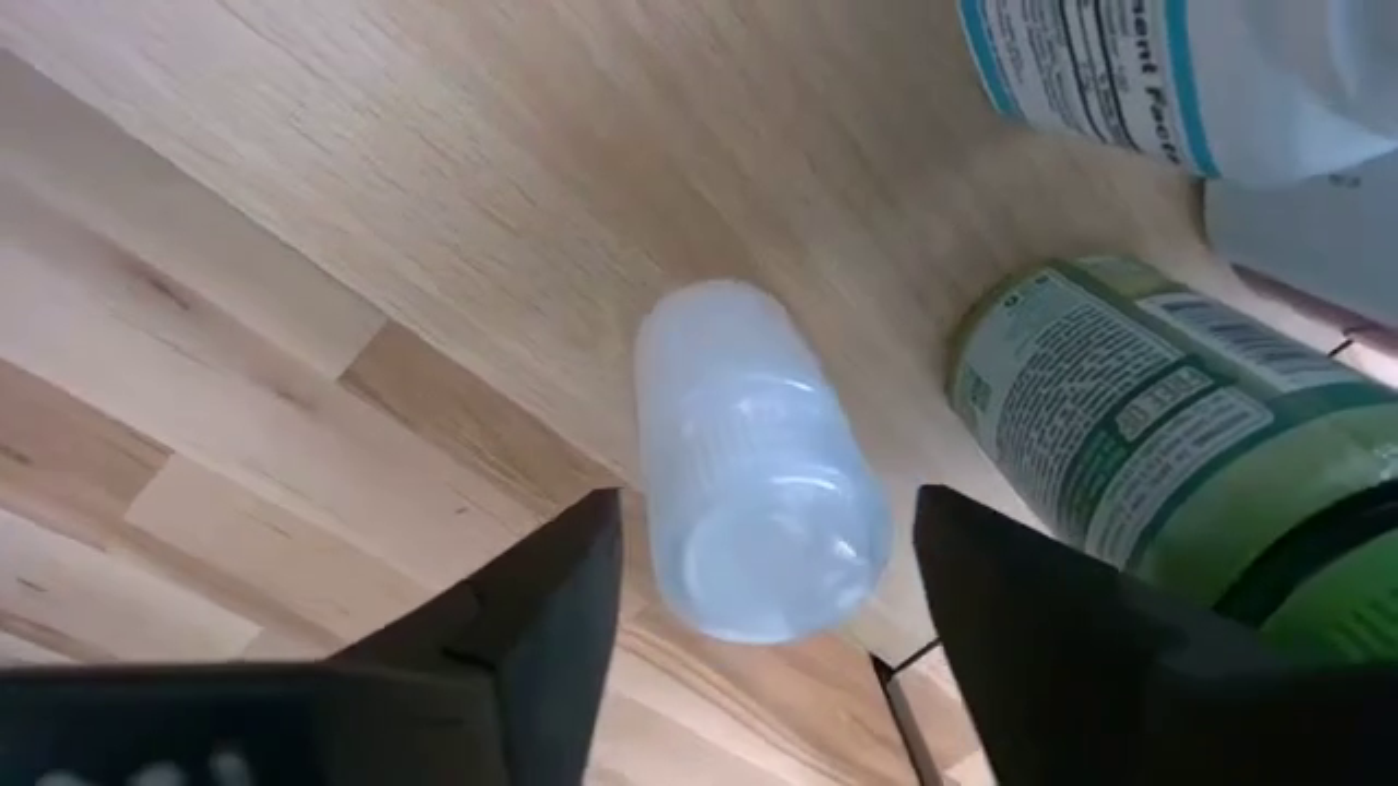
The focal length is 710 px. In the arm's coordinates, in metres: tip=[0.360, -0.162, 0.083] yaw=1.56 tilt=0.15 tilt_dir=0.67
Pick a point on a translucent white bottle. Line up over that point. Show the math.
Translucent white bottle: pixel (752, 472)
Where the gripper would land: (783, 511)
Gap right in the image ≈ -0.007 m
Gap up in the image ≈ 0.015 m
Image right, in the arm's axes = (cos(yaw), sin(yaw)) = (cos(1.56), sin(1.56)) = (0.011, 1.000)
Image up, in the arm's axes = (-sin(yaw), cos(yaw)) = (-1.000, 0.011)
Move = gap right * image right + gap up * image up = -0.007 * (0.011, 1.000) + 0.015 * (-1.000, 0.011) = (-0.015, -0.007) m
Goal = tip + move = (0.360, -0.162) + (-0.015, -0.007) = (0.345, -0.169) m
Length of the move = sqrt((-0.015)^2 + (-0.007)^2) = 0.017 m
Lined up to begin with (within 0.02 m)? 0.017 < 0.02, so yes
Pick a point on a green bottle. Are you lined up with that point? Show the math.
Green bottle: pixel (1156, 437)
Where the gripper would land: (783, 511)
Gap right in the image ≈ 0.051 m
Gap up in the image ≈ 0.016 m
Image right, in the arm's axes = (cos(yaw), sin(yaw)) = (cos(1.56), sin(1.56)) = (0.011, 1.000)
Image up, in the arm's axes = (-sin(yaw), cos(yaw)) = (-1.000, 0.011)
Move = gap right * image right + gap up * image up = 0.051 * (0.011, 1.000) + 0.016 * (-1.000, 0.011) = (-0.015, 0.051) m
Goal = tip + move = (0.360, -0.162) + (-0.015, 0.051) = (0.345, -0.111) m
Length of the move = sqrt((-0.015)^2 + 0.051^2) = 0.053 m
Lined up (within 0.02 m)? 0.053 >= 0.02, so no
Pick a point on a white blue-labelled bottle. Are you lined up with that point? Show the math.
White blue-labelled bottle: pixel (1136, 79)
Where the gripper would land: (783, 511)
Gap right in the image ≈ 0.037 m
Gap up in the image ≈ 0.061 m
Image right, in the arm's axes = (cos(yaw), sin(yaw)) = (cos(1.56), sin(1.56)) = (0.011, 1.000)
Image up, in the arm's axes = (-sin(yaw), cos(yaw)) = (-1.000, 0.011)
Move = gap right * image right + gap up * image up = 0.037 * (0.011, 1.000) + 0.061 * (-1.000, 0.011) = (-0.061, 0.038) m
Goal = tip + move = (0.360, -0.162) + (-0.061, 0.038) = (0.299, -0.124) m
Length of the move = sqrt((-0.061)^2 + 0.038^2) = 0.072 m
Lined up (within 0.02 m)? 0.072 >= 0.02, so no
